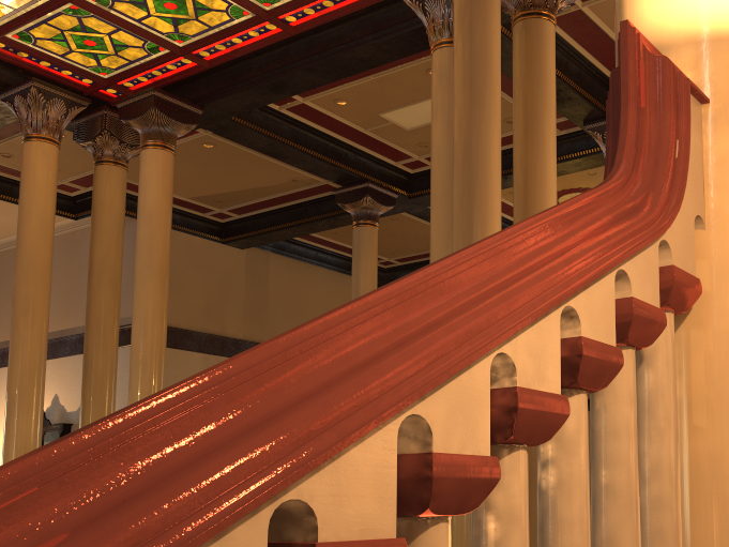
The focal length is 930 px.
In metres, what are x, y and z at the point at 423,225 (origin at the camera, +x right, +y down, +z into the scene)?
(1.01, -0.81, 16.03)

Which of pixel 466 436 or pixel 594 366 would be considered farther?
pixel 594 366

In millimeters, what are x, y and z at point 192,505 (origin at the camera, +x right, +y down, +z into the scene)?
(-99, 138, 563)

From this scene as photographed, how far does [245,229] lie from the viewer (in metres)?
16.0

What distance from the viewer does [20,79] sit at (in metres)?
11.0

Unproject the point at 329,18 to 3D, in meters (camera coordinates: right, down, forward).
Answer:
(-0.33, -2.43, 9.52)

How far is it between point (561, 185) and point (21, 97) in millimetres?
7224

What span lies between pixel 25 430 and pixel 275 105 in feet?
15.1

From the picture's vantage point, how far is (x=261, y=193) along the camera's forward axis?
14712 mm

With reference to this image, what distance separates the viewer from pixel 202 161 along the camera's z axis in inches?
532

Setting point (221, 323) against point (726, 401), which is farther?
point (221, 323)

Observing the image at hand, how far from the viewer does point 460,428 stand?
777mm

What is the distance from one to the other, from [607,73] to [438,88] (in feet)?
10.1

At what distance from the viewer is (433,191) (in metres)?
7.99

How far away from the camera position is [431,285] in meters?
0.84

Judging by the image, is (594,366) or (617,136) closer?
(594,366)

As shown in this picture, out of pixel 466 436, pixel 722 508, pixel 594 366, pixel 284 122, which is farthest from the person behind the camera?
pixel 284 122

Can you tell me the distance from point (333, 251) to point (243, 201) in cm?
287

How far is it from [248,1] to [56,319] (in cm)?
877

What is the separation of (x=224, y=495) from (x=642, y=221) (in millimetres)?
733

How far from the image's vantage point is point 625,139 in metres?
1.24

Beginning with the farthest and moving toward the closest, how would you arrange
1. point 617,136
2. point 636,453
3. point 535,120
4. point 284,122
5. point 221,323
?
point 221,323 > point 284,122 > point 535,120 > point 617,136 > point 636,453

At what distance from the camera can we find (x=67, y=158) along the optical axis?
1363cm
